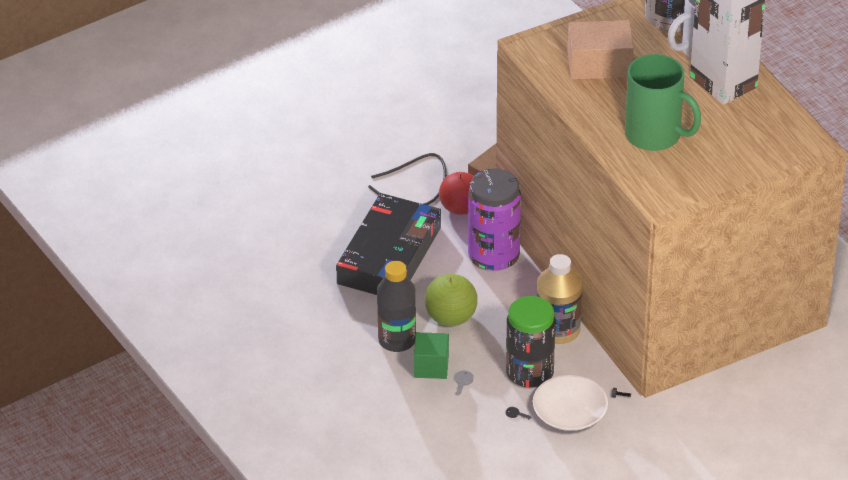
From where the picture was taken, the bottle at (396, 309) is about 14.0 feet away.
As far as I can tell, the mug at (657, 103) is 13.4 feet from the camera.
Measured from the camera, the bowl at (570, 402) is 13.9 feet away.
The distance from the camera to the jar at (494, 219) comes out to 14.3 feet.
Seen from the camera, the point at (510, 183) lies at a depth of 14.3 feet.
